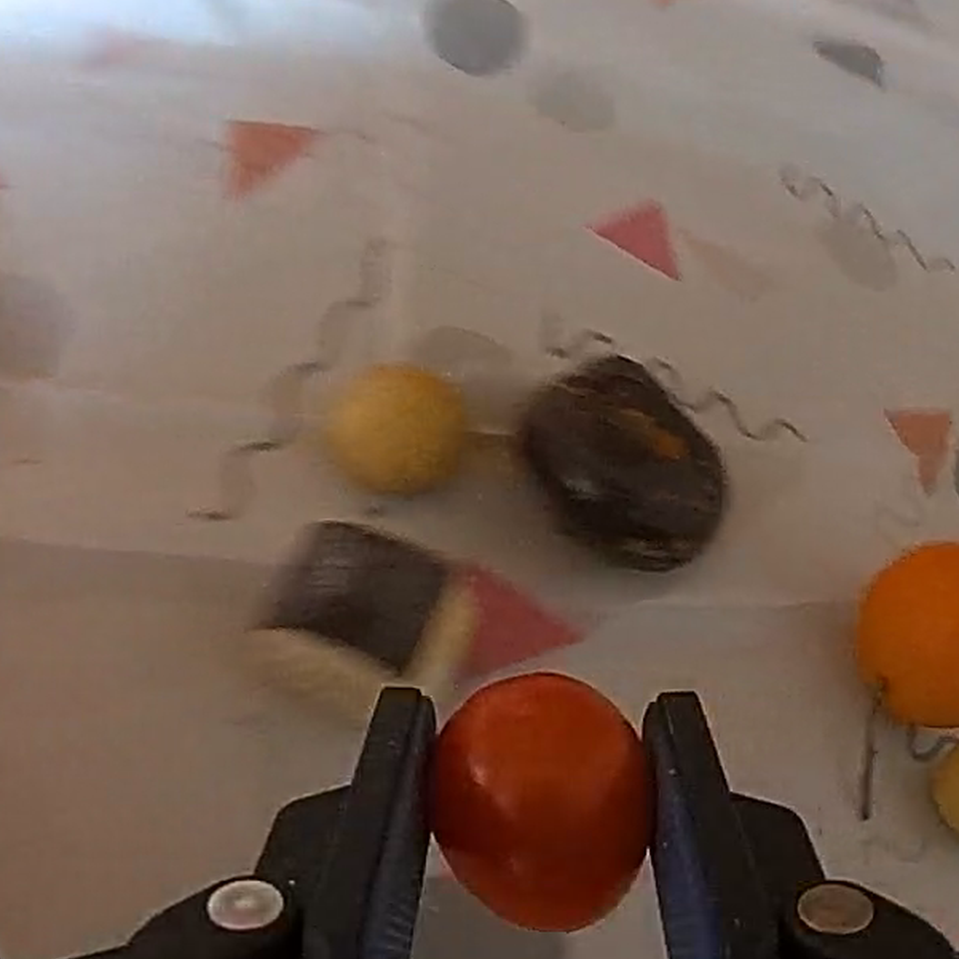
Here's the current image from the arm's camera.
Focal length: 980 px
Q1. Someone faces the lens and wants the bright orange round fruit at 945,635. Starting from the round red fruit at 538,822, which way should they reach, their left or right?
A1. left

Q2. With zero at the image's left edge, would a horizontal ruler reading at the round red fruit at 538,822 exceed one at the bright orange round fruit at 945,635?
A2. no

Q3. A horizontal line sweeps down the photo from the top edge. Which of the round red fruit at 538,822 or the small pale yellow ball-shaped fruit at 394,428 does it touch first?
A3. the small pale yellow ball-shaped fruit

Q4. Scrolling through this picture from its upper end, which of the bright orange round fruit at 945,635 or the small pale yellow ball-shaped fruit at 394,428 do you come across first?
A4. the small pale yellow ball-shaped fruit

